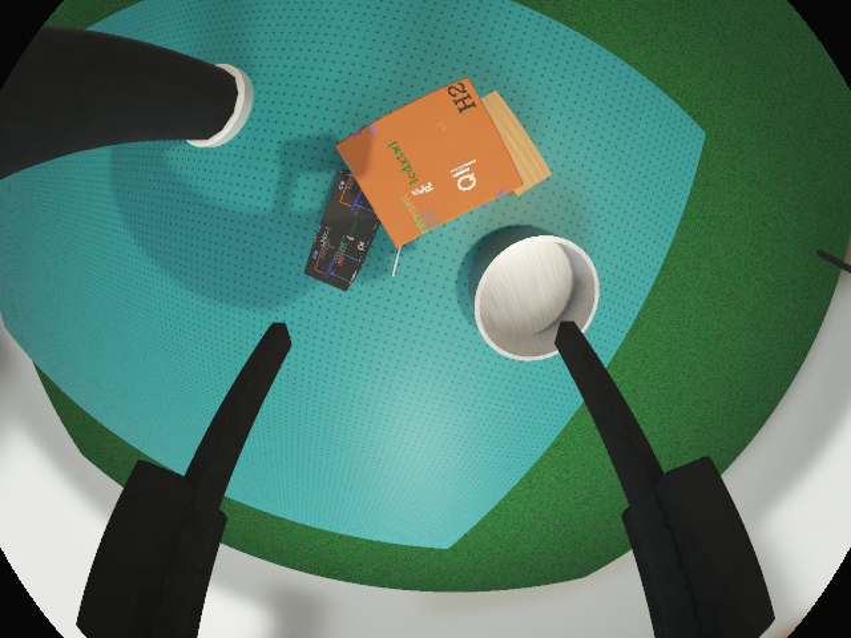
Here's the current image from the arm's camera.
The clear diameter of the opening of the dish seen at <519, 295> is 0.11 meters.
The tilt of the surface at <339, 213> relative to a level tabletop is 0°.
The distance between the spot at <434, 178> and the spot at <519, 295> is 0.21 meters.
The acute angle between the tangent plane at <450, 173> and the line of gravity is 90°.
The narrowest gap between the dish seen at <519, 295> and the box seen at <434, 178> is 0.06 meters.
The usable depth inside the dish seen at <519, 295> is 0.04 meters.
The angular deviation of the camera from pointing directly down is 26°.
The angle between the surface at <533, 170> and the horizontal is 0°.
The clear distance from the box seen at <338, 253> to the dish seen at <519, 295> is 0.10 meters.
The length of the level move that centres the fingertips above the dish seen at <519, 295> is 0.12 meters.
